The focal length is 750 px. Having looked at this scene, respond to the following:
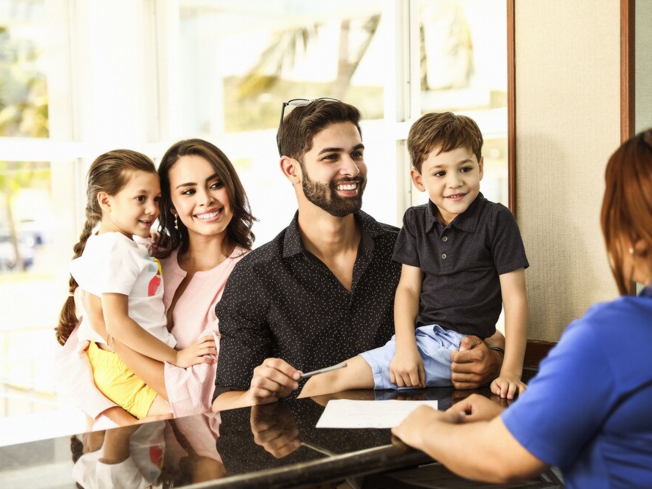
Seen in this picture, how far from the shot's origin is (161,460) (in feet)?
4.56

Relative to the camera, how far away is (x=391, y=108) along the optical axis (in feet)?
10.8

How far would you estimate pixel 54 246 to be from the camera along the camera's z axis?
4.55 m

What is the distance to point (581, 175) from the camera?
2.02m

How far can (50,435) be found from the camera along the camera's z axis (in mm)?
4358

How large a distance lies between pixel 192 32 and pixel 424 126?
289 centimetres

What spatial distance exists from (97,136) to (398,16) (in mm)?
2061

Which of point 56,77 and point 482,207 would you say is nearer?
point 482,207

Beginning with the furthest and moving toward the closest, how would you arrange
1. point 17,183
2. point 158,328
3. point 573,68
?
point 17,183 → point 158,328 → point 573,68

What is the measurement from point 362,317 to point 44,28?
3244mm

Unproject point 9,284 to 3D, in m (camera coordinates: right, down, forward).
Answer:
(-1.86, 0.24, 4.45)

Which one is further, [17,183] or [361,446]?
[17,183]

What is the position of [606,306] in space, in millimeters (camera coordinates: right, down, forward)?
(375, 82, 996)

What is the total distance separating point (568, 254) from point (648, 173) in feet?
3.63

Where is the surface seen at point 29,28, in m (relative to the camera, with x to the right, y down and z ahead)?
(-1.73, -1.26, 4.42)

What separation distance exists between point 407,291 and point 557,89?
2.28 ft

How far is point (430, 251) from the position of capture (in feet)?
6.83

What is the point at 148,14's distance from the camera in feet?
15.2

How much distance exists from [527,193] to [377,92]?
5.15 feet

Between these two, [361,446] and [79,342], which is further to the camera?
[79,342]

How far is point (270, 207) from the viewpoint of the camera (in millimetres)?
4166

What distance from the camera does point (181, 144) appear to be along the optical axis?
2.71 metres

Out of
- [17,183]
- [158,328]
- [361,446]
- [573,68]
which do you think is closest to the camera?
[361,446]
